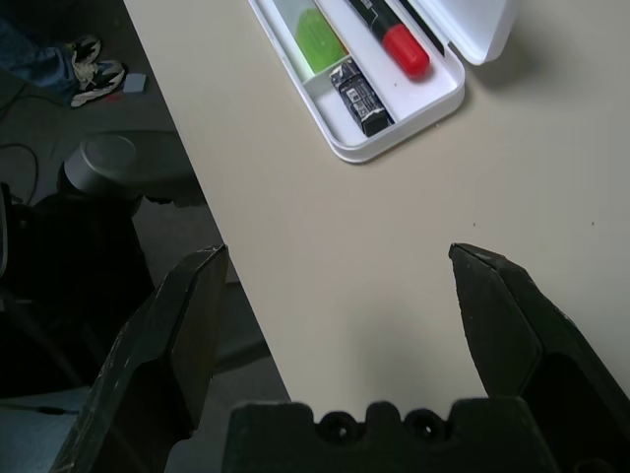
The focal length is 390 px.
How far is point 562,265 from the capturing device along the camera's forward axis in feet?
0.62

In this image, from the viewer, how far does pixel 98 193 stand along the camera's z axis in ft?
1.47

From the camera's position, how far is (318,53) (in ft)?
0.82

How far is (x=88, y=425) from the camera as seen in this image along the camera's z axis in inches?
2.52

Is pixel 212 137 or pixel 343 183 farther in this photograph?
pixel 212 137

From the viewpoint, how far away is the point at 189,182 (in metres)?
0.52

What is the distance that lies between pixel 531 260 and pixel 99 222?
403 mm

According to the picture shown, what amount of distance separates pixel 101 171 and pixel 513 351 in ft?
1.52

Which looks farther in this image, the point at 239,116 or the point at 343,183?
the point at 239,116

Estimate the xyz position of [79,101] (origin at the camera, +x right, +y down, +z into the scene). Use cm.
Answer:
(-87.5, -51.0, 146.0)

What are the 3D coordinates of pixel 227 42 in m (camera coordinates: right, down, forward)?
(-0.062, -0.148, 0.294)

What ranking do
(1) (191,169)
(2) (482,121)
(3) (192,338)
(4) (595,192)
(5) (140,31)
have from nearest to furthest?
(3) (192,338)
(4) (595,192)
(2) (482,121)
(5) (140,31)
(1) (191,169)

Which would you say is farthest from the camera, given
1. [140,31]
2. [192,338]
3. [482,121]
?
[140,31]

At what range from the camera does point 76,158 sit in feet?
1.43

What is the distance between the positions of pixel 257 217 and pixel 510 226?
0.14m

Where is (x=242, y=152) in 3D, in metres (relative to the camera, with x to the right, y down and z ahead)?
(-0.045, -0.056, 0.261)

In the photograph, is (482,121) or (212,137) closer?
(482,121)

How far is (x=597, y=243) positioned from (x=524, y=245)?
0.108 ft

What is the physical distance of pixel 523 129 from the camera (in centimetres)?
21.4

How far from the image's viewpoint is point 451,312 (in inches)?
7.68

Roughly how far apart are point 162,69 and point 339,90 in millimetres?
154

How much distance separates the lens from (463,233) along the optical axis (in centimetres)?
20.6

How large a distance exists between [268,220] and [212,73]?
0.430 feet
